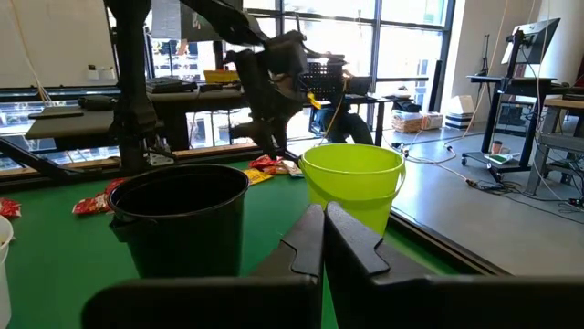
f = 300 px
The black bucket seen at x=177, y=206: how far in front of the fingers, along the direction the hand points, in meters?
About 0.256 meters, forward only.
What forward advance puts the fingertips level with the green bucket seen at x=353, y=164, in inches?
14.4 inches more.
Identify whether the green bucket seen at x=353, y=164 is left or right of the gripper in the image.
The green bucket seen at x=353, y=164? right.
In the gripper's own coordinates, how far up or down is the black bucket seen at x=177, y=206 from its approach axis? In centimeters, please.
Move the gripper 13.7 centimeters down.
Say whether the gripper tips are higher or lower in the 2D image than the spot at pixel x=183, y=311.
In the 2D image, the gripper tips appear higher than the spot at pixel x=183, y=311.
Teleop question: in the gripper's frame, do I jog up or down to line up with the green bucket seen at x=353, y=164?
It's down.
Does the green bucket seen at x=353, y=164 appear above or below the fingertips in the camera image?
The green bucket seen at x=353, y=164 appears above the fingertips in the camera image.
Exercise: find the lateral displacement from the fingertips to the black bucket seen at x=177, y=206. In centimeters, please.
It's 17.1 centimeters to the left.
